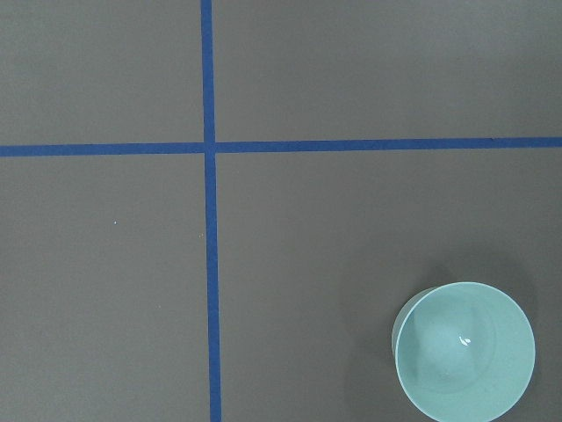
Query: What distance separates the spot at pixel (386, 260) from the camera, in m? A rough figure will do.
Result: 0.39 m
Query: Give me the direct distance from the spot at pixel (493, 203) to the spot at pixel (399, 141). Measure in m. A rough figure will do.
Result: 0.11 m
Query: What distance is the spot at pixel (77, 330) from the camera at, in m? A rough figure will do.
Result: 0.37 m
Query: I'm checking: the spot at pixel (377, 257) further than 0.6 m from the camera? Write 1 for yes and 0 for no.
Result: 0
